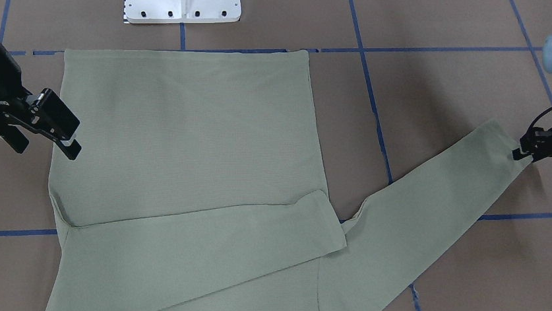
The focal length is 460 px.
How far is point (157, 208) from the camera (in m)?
0.84
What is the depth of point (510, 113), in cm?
97.2
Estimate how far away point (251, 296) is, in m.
0.79
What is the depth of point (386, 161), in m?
0.91
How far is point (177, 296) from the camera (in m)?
0.78
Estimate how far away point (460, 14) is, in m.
1.08
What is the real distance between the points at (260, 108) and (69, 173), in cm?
40.0
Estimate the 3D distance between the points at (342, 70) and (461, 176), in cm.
32.9
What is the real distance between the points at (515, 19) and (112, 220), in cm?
103.5
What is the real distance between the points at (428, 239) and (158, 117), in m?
0.57
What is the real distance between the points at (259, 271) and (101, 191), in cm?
32.6
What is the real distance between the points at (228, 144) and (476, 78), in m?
0.58
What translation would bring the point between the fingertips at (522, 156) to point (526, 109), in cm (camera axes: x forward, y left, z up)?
5.5, -4.5, 10.2
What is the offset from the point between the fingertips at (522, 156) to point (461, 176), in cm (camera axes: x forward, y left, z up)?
-2.4, 13.6, -4.0
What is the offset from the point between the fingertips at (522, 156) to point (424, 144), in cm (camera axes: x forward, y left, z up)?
0.6, 19.6, 2.4
